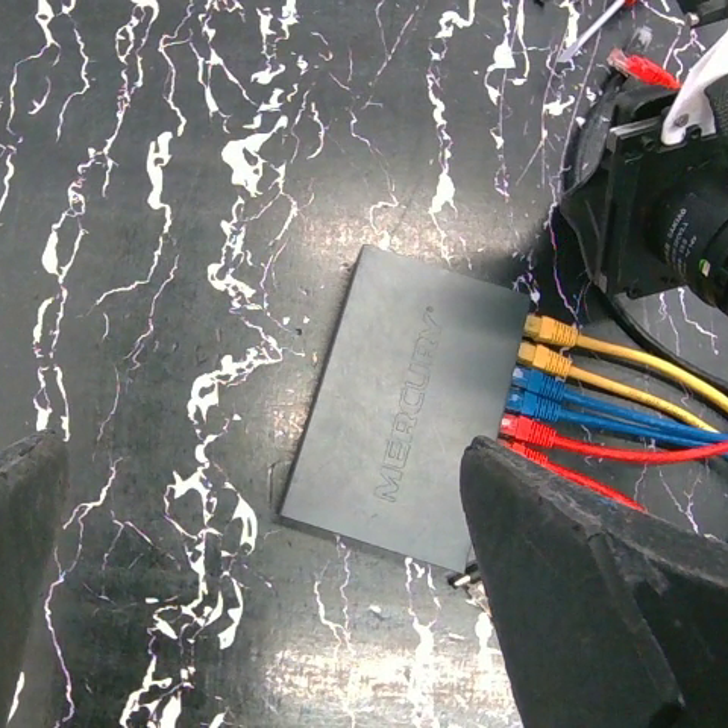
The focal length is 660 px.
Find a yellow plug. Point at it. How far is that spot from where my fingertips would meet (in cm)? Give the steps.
Where the fingertips would meet: at (262, 448), depth ≈ 14.9 cm
Yellow plug: at (546, 329), depth ≈ 37.2 cm
Forward = object depth - fingertip depth = 37.2 - 14.9 = 22.3 cm
Right of the fingertips ≈ 15.8 cm
Down from the fingertips ≈ -4.1 cm
Distance = √(forward² + right² + down²) = √(22.3² + 15.8² + (-4.1)²) = 27.6 cm
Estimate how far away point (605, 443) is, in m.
0.376
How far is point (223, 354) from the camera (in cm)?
38.1
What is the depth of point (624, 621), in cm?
8.2
